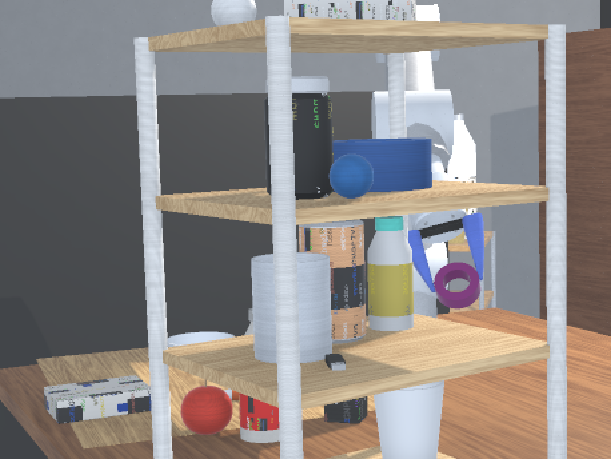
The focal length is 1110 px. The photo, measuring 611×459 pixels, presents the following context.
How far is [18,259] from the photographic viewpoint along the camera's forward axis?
6.508 feet

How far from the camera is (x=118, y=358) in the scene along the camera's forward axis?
6.062ft

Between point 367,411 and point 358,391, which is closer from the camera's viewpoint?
point 358,391

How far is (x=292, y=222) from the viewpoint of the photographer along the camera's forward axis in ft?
2.91

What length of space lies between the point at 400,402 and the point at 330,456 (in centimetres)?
18.7

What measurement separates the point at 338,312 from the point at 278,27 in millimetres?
341

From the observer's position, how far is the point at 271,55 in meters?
0.87

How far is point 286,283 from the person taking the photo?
889mm

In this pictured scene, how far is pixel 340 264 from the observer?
109.9cm

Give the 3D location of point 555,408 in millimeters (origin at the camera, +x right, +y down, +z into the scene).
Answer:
(244, 175, 1074)

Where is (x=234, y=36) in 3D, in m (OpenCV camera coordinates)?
(-0.060, -0.162, 0.936)

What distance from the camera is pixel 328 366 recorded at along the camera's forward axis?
3.284 feet

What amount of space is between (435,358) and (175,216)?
3.740ft

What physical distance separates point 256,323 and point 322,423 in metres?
0.41

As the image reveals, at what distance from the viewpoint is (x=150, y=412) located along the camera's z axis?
1500 millimetres

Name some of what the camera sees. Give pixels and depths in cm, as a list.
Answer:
- bottle [390, 276]: 115.9 cm
- ball [351, 176]: 96.7 cm
